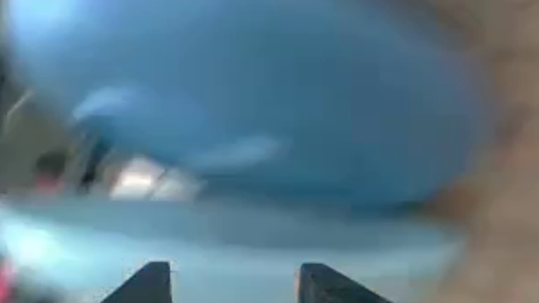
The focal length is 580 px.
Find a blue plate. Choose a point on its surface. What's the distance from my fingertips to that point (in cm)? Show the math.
Where the fingertips would meet: at (238, 286), depth ~ 11.0 cm
Blue plate: at (248, 70), depth ~ 16.3 cm
Ahead = object depth - fingertip depth = 16.3 - 11.0 = 5.3 cm
Right of the fingertips ~ 0.8 cm
Down from the fingertips ~ -5.1 cm
Total distance = sqrt(ahead**2 + right**2 + down**2) = sqrt(5.3**2 + 0.8**2 + (-5.1)**2) = 7.4 cm
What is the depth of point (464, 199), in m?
0.271
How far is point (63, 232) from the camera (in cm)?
19.1
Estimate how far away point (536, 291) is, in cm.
24.1
